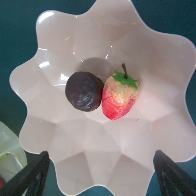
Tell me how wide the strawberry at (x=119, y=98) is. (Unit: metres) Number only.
0.062
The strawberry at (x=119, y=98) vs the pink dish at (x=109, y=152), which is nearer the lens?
strawberry
